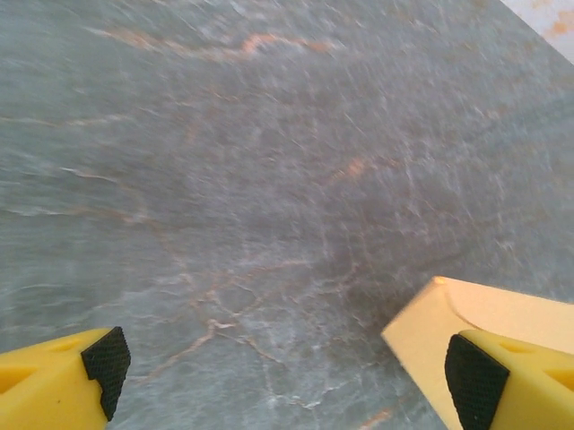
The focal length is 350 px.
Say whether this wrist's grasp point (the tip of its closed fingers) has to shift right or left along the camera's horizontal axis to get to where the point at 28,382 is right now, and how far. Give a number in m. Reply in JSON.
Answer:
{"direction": "left", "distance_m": 0.048}

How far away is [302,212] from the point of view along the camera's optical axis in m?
0.229

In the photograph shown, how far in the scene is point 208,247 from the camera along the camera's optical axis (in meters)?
0.190

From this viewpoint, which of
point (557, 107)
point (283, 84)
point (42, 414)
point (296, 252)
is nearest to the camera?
point (42, 414)

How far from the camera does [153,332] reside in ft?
0.545

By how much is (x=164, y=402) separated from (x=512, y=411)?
145 mm

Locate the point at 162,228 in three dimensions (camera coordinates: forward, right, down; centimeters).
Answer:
(18.0, -6.1, 0.7)

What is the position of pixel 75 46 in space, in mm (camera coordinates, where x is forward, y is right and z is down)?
(177, -105, -86)

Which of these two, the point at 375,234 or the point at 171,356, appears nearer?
the point at 171,356

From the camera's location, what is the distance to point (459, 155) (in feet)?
1.132

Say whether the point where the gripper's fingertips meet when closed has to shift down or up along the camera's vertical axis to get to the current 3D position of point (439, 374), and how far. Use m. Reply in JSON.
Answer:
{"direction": "down", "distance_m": 0.039}

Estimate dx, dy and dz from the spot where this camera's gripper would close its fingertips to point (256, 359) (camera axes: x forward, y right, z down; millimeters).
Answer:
(96, -15, 43)

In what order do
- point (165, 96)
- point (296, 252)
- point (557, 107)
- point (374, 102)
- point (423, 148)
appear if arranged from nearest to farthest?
point (165, 96) < point (296, 252) < point (374, 102) < point (423, 148) < point (557, 107)

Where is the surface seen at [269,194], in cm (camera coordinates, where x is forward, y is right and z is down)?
(21.8, -0.8, -1.3)

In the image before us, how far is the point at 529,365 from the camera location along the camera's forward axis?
70 mm

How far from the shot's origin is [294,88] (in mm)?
250

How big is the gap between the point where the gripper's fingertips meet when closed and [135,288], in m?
0.102

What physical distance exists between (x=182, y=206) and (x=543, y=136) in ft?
1.638

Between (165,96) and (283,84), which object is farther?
(283,84)

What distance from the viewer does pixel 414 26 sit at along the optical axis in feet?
1.174

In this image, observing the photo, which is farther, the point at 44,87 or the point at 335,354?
the point at 335,354

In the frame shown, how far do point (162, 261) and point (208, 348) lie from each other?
0.050 metres

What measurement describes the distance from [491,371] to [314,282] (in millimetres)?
149

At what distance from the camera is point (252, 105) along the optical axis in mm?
227

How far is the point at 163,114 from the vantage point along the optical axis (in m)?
0.194

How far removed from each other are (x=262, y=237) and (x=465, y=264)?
20.3 centimetres

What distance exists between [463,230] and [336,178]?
0.488ft
